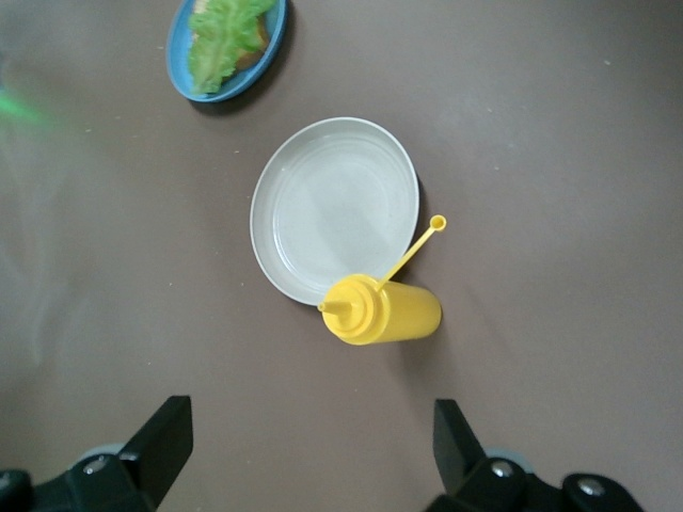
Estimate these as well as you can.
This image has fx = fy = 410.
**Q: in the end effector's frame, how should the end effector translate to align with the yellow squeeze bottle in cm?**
right by 2.6 cm / up by 1.6 cm

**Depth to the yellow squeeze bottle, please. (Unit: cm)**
~25.8 cm

